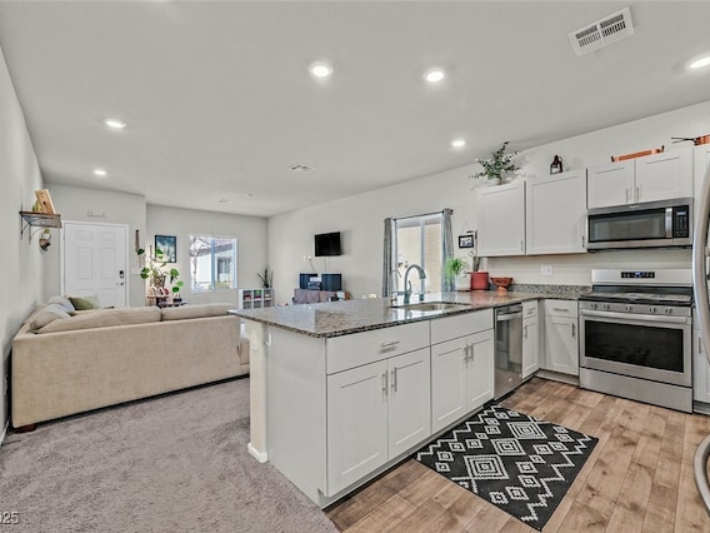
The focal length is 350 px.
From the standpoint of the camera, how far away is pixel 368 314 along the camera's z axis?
2.30m

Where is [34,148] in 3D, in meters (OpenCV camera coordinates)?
(-3.73, -1.38, 3.96)

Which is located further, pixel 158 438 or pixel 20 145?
pixel 20 145

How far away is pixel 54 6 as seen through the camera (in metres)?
1.90

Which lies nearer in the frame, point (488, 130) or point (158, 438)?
point (158, 438)

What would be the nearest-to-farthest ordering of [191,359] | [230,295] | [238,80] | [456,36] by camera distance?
[456,36] < [238,80] < [191,359] < [230,295]

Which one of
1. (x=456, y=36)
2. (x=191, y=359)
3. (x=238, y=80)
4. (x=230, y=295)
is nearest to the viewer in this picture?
(x=456, y=36)

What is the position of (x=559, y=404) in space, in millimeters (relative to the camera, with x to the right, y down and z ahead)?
(1760, 1191, 3022)

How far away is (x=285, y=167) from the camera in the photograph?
4.86 m

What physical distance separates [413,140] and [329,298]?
145 inches

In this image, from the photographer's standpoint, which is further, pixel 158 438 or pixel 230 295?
pixel 230 295

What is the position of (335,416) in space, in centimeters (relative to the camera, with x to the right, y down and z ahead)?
(-10, 74, 171)

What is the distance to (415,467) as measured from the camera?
2.09m

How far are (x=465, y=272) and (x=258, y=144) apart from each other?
3108 mm

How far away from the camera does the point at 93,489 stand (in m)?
1.86

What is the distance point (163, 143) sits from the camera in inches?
152

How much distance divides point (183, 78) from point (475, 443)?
3.37 m

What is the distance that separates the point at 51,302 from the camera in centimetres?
392

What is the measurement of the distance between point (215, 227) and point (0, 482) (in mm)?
6904

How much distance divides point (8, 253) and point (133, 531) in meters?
2.24

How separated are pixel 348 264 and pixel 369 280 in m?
0.65

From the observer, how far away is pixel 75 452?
224 centimetres

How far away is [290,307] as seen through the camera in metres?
2.64
